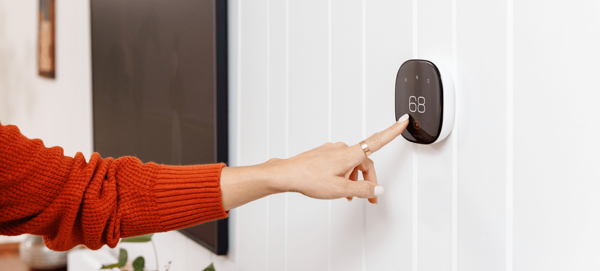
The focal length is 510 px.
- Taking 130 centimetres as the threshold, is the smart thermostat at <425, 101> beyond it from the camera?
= No
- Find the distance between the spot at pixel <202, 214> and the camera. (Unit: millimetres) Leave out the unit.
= 748
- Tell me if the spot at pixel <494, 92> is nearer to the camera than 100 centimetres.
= Yes
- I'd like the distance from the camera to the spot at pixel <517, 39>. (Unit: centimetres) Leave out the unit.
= 54.3
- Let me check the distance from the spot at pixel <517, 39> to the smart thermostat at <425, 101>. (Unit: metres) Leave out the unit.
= 0.130
